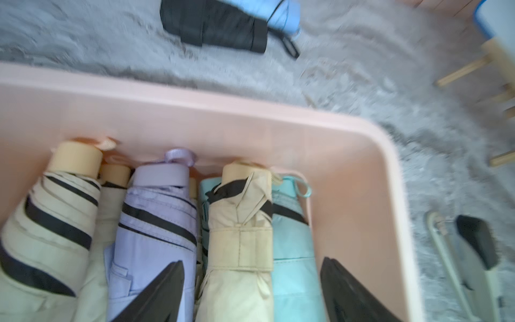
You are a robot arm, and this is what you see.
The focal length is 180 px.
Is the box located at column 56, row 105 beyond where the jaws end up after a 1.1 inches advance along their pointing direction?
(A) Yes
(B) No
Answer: A
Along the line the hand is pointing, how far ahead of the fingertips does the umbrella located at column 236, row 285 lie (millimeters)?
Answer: 20 millimeters
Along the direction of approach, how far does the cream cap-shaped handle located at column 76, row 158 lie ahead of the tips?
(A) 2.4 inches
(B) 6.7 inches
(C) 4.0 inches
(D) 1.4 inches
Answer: A
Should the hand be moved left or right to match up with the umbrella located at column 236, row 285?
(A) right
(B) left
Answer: B
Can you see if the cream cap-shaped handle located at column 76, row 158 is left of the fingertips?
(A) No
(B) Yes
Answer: B
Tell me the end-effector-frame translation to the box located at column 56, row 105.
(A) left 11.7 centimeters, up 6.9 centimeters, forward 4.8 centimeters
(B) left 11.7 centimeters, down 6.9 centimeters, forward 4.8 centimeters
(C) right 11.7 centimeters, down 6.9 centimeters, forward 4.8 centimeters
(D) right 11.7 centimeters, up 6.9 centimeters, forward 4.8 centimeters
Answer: A
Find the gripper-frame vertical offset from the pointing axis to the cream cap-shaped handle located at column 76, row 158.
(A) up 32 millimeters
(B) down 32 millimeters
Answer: A
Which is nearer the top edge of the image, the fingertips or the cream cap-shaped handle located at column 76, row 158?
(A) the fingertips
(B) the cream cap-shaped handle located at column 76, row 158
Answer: B
